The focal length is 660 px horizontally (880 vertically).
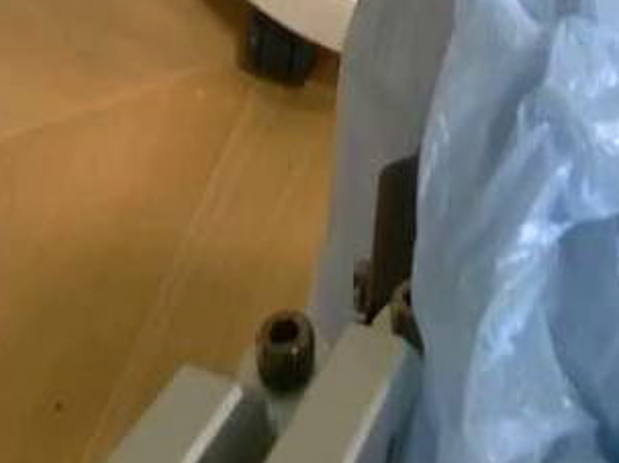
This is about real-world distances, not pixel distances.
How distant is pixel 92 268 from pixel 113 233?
0.021 m

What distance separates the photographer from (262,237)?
1.568ft

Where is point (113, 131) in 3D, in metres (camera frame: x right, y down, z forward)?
(-0.136, -0.055, 0.498)

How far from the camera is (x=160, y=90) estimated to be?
0.510 meters

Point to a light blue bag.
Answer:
[568,166]

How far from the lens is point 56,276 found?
1.514 feet

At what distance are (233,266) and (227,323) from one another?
0.030 meters

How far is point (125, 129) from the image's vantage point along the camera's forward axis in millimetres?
498

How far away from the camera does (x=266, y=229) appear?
481 mm

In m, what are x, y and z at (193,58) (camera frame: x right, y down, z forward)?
(-0.087, -0.100, 0.521)

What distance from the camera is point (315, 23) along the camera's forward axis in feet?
1.460

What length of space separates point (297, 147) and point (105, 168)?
0.432 ft

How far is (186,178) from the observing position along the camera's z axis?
489 millimetres

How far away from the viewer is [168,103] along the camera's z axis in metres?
0.508

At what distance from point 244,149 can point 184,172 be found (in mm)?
43
